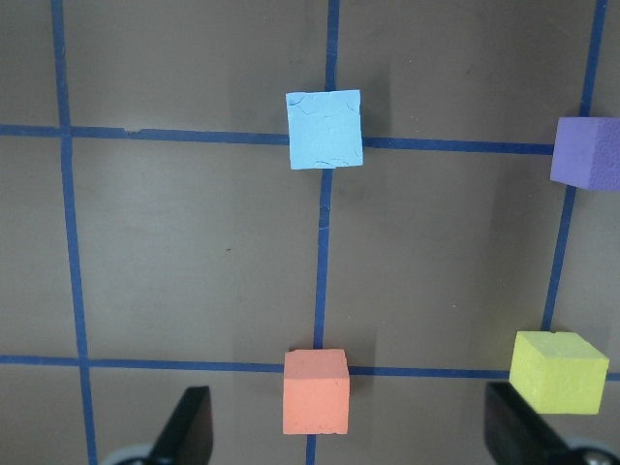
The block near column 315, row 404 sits 277 mm from the gripper's fingertips.
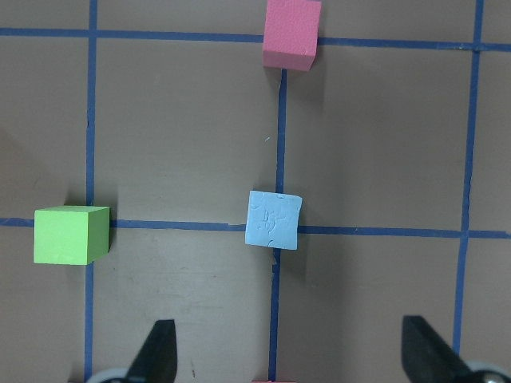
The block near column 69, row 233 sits 337 mm from the gripper's fingertips.
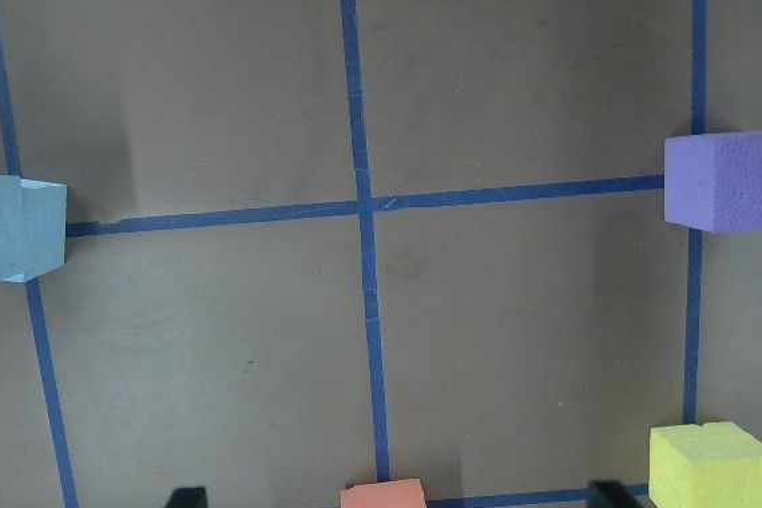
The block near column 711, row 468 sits 356 mm from the gripper's fingertips.
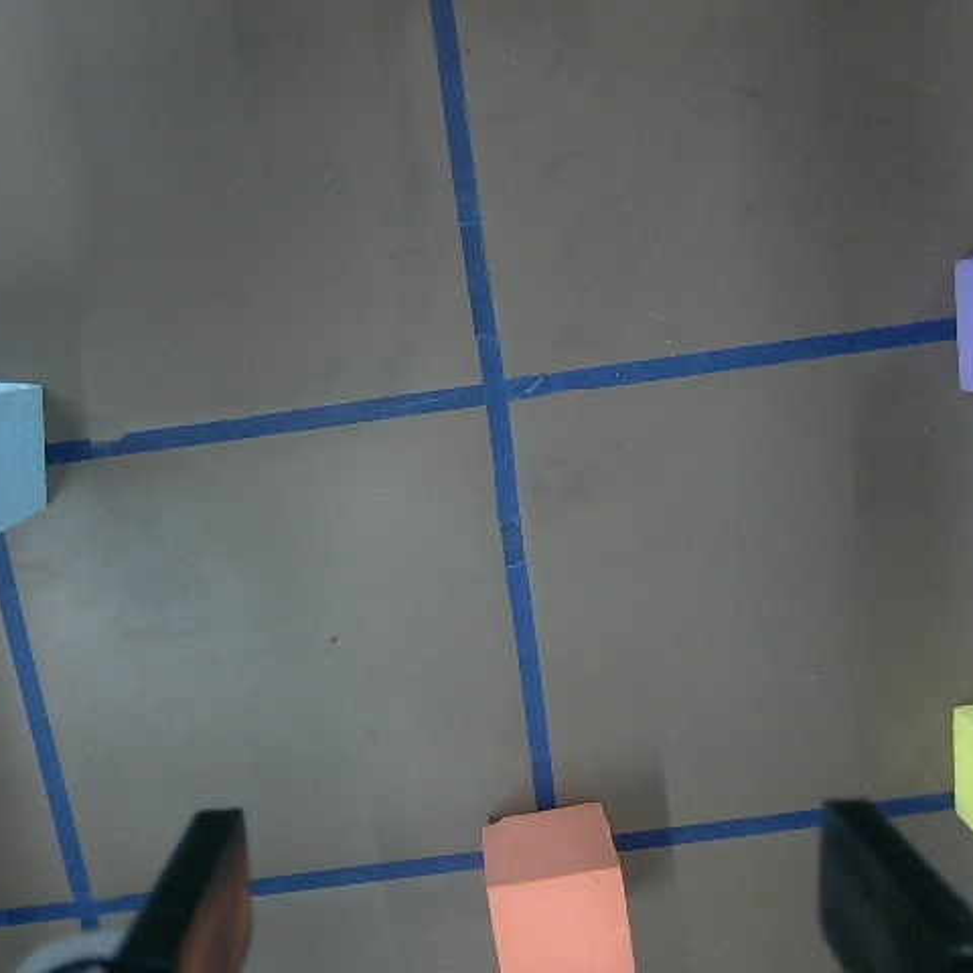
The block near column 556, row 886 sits 289 mm from the gripper's fingertips.
